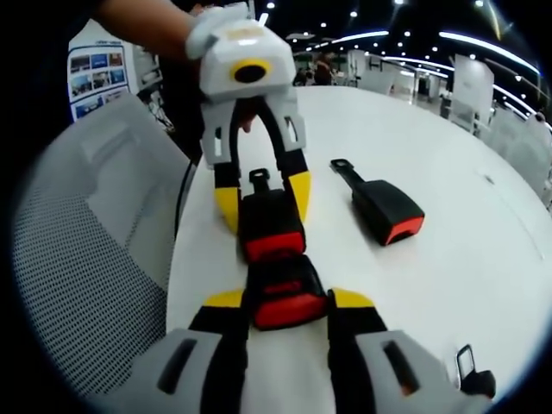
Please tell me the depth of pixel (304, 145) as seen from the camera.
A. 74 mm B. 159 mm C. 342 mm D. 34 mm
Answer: B.
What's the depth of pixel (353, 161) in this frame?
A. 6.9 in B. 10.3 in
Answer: B.
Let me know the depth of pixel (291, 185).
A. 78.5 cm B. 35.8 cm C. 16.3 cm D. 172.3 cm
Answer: C.
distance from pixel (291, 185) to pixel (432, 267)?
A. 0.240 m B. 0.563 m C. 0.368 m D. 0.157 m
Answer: D.
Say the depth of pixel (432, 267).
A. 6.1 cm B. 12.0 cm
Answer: B.
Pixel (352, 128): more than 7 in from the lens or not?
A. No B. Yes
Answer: B.
